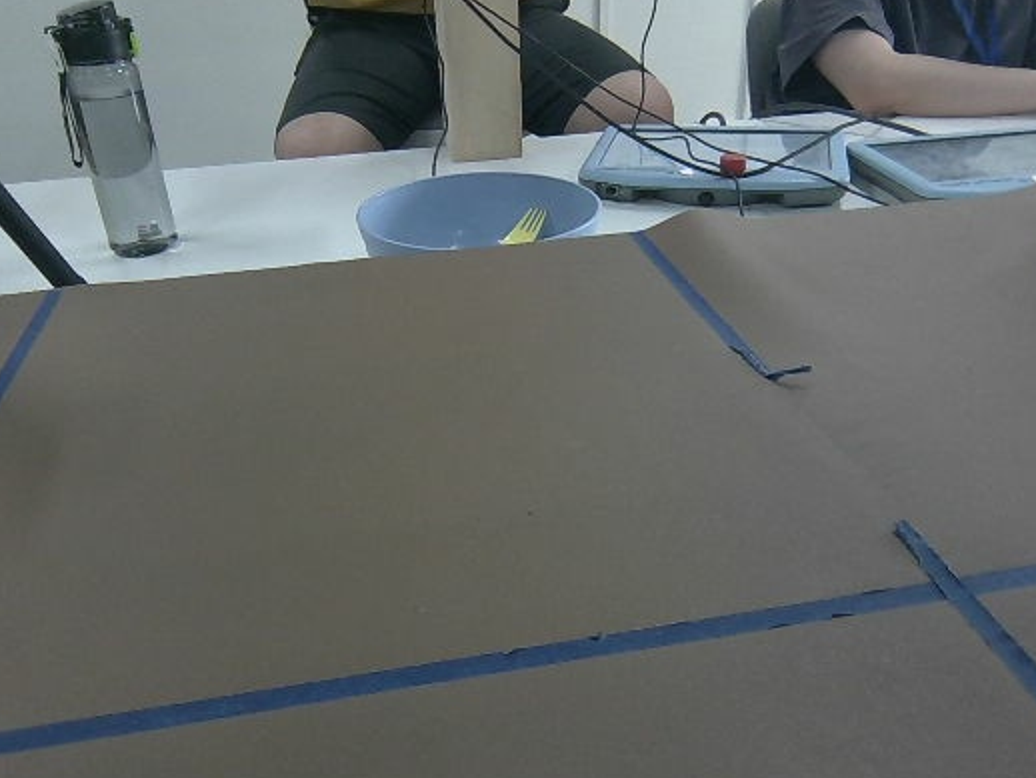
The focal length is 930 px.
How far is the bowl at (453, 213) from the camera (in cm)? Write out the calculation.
True size ≈ 19.6 cm
Opposite edges: (357, 221), (597, 197)
Size in the image = √((597 - 357)² + (221 - 197)²) = 241 px
Depth = focal length · true size / size in the image = 930 · 19.6 / 241 = 75.6 cm
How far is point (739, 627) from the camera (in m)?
0.333
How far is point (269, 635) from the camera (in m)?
0.339
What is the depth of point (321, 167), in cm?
119.2
